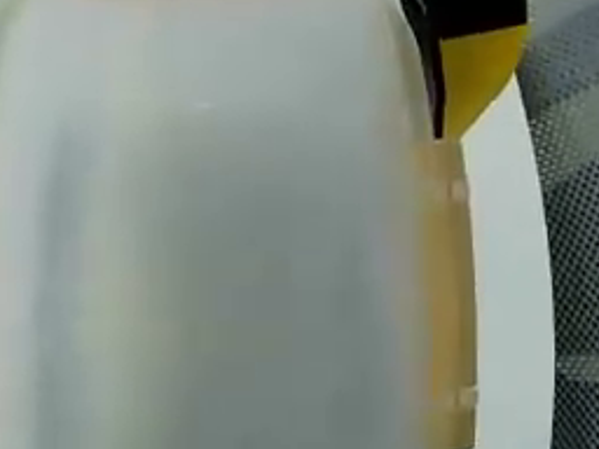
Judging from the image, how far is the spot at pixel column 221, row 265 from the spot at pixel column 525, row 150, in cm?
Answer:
13.5 cm
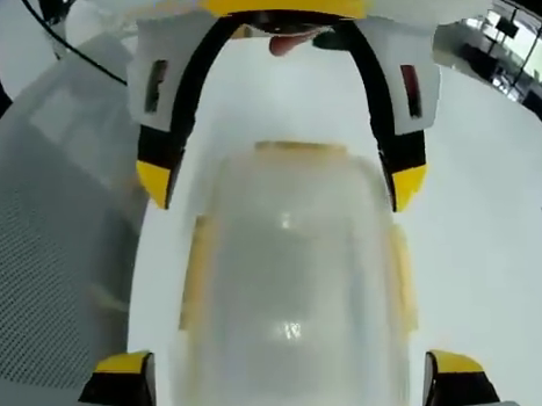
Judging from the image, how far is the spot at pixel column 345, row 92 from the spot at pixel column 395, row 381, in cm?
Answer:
36.8 cm
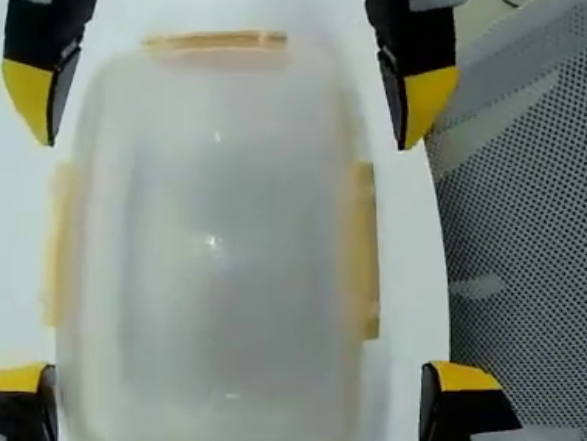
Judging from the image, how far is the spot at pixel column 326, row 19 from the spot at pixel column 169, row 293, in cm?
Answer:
22.2 cm
